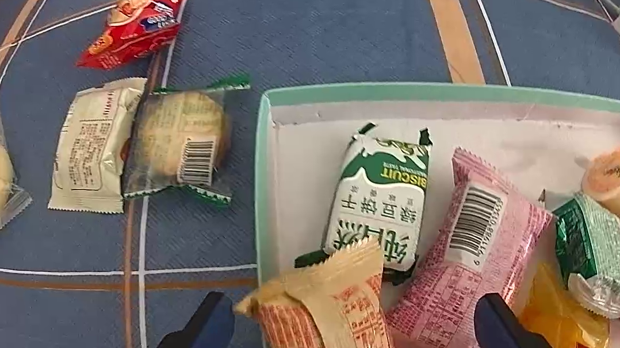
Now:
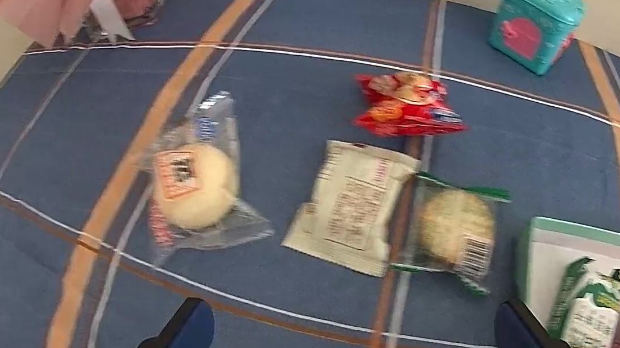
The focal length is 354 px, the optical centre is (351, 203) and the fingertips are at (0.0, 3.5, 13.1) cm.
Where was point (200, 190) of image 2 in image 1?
out of view
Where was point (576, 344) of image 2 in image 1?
[350, 243]
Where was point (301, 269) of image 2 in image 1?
[63, 226]
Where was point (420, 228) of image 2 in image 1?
[141, 147]
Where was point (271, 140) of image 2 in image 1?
[42, 112]
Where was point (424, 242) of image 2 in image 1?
[144, 161]
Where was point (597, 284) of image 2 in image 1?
[376, 154]
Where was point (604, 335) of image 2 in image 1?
[402, 222]
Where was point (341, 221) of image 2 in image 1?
[76, 167]
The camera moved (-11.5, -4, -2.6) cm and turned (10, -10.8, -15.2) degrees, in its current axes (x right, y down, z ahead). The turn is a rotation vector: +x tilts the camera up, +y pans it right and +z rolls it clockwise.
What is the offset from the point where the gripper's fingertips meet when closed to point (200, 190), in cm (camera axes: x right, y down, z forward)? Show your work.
Same point in image 1: out of view, so can't triangulate
Depth by eye ≈ 19.3 cm
Right of the camera ≈ -8.8 cm
Down from the camera ≈ -0.8 cm
From the fingertips = (right, down, depth) − fingertips = (-8.8, -0.8, 19.3) − (0.0, 3.5, 13.1) = (-8.8, -4.3, 6.2) cm
Between the fingers? no
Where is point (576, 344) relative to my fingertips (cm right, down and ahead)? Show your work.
Same point in image 1: (350, 243)
Lens distortion: too large to triangulate
Depth by eye ≈ 16.9 cm
Right of the camera ≈ 13.6 cm
Down from the camera ≈ 8.5 cm
From the fingertips = (right, down, depth) − fingertips = (13.6, 8.5, 16.9) − (0.0, 3.5, 13.1) = (13.6, 5.0, 3.8) cm
Between the fingers? no
